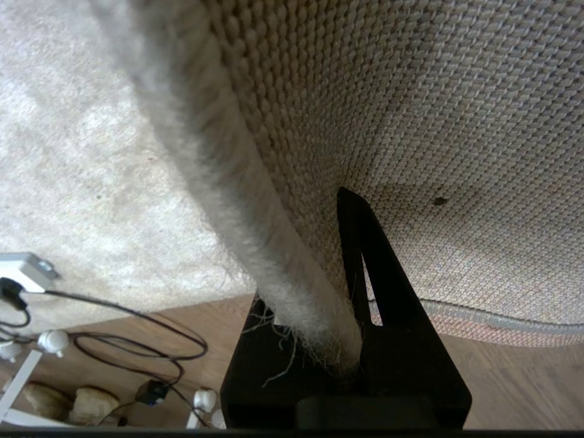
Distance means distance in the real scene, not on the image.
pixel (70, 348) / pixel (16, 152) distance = 63.8 cm.
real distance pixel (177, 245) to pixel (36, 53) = 24.0 cm.
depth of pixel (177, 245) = 46.7 cm.
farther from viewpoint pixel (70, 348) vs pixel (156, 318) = Pixel (70, 348).
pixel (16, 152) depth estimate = 39.1 cm.
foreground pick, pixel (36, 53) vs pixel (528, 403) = Pixel (36, 53).
